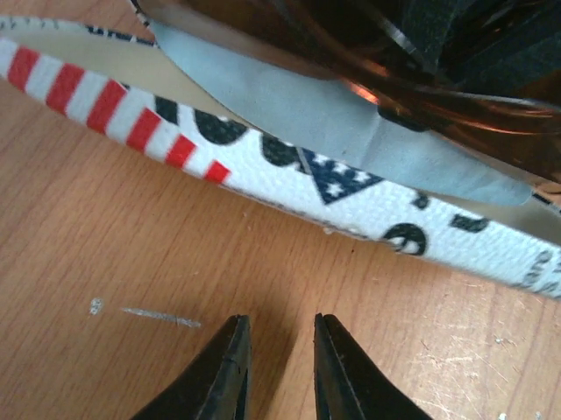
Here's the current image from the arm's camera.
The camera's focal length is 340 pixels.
How far does the point at (85, 329) lie from the point of view of this shot? (Unit: mm) Just the number.

99

What is the depth value of the point at (288, 278)? (Unit: mm) Just the number.

110

What is the distance between the camera and the point at (339, 242)? (Unit: mm) Just the number.

115

How far is the point at (173, 267) from where the picture was taken? (Unit: mm) Just the number.

106

whats closer to the camera the point at (126, 19) or the point at (488, 137)

point at (488, 137)

Report the depth value at the point at (511, 41). (Unit: mm) Just the number.

74

Quick check: how far is the point at (288, 278) from the point at (126, 19)? (Unit: mm) Just the number.

108

